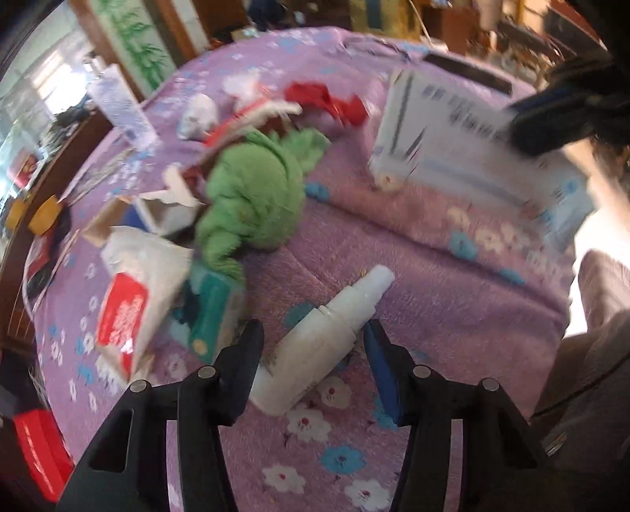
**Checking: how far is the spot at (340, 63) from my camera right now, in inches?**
11.2 inches

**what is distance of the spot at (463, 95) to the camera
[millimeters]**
63 millimeters

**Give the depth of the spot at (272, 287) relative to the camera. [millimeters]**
154 millimeters

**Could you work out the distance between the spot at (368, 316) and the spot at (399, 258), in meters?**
0.046 meters

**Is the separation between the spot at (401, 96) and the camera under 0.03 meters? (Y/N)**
N

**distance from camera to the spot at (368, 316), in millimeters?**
121 millimeters

